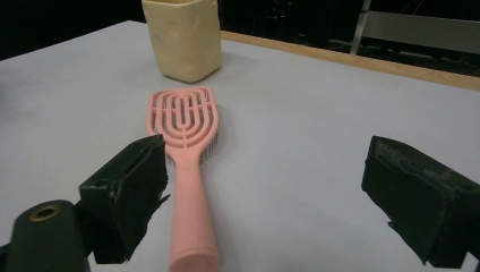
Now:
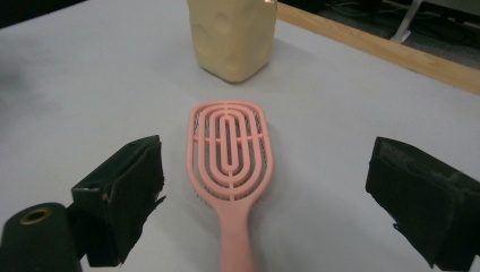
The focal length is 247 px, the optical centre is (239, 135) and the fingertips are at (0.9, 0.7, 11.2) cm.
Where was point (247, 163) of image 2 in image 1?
[197, 122]
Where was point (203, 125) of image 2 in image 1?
[161, 102]
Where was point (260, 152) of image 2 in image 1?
[208, 113]
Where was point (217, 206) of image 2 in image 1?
[173, 153]
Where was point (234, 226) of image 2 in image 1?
[186, 164]
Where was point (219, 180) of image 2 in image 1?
[174, 135]
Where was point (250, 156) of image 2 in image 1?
[200, 117]
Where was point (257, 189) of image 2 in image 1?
[206, 137]
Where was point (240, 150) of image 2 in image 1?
[192, 114]
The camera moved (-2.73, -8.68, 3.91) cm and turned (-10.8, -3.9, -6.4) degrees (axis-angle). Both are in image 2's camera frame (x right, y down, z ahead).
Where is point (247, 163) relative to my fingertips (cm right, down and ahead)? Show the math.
Match in image 1: (197, 122)
Lens distortion: small
Corrected for the turn = (197, 122) rotated by (10.8, 3.9, 6.4) degrees = (218, 71)
Shift in y = 71 - 163 = -92 px
Pixels from centre = 71 - 135 = -64 px
Depth = (focal length × move down - pixels from centre × move ahead) / shift = (247 × (-8.68) - (-64) × 3.91) / (-92) = (-2143.96 - (-250.24)) / (-92) = -1893.72 / (-92) = 20.6 cm
Right of the camera = (x - centre x) × depth / focal length = (247 - 239) × 20.6 / 247 = 0.7 cm
Down from the camera = (y - centre y) × depth / focal length = (163 - 135) × 20.6 / 247 = 2.3 cm
Offset = (right, down, depth) - fingertips = (0.7, 2.3, 20.6) - (0.9, 0.7, 11.2) = (-0.2, 1.6, 9.4) cm
Would closing now pinch that exact spot? no
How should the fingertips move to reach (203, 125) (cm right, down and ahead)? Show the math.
Match in image 1: (161, 102)
Lens distortion: small
Corrected for the turn = (161, 102) rotated by (10.8, 3.9, 6.4) degrees = (183, 46)
Shift in y = 46 - 125 = -79 px
Pixels from centre = 46 - 135 = -89 px
Depth = (focal length × move down - pixels from centre × move ahead) / shift = (247 × (-8.68) - (-89) × 3.91) / (-79) = (-2143.96 - (-347.99)) / (-79) = -1795.97 / (-79) = 22.7 cm
Right of the camera = (x - centre x) × depth / focal length = (203 - 239) × 22.7 / 247 = -3.3 cm
Down from the camera = (y - centre y) × depth / focal length = (125 - 135) × 22.7 / 247 = -0.9 cm
Offset = (right, down, depth) - fingertips = (-3.3, -0.9, 22.7) - (0.9, 0.7, 11.2) = (-4.2, -1.6, 11.5) cm
Would closing now pinch that exact spot? no
